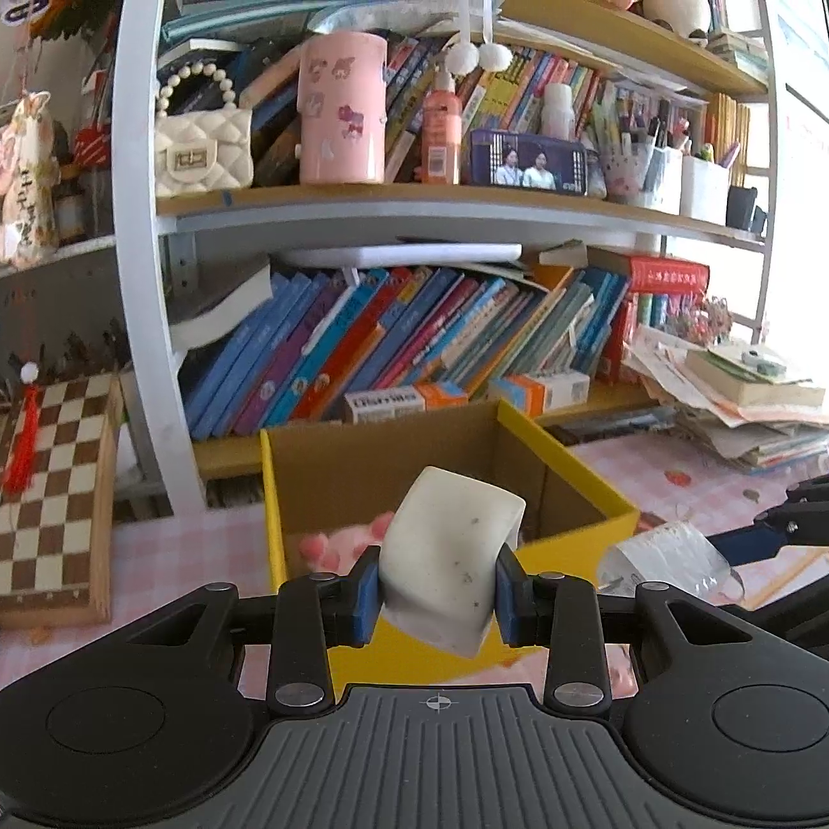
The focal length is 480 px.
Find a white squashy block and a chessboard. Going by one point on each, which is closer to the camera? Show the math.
White squashy block: at (449, 555), depth: about 13.5 cm
Chessboard: at (51, 498), depth: about 33.5 cm
Comparison: 13.5 < 33.5
Closer: white squashy block
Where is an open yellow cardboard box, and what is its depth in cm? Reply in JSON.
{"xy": [574, 466], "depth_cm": 36.9}
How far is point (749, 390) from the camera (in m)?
0.534
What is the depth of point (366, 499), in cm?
47.2
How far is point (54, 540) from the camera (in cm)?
31.2
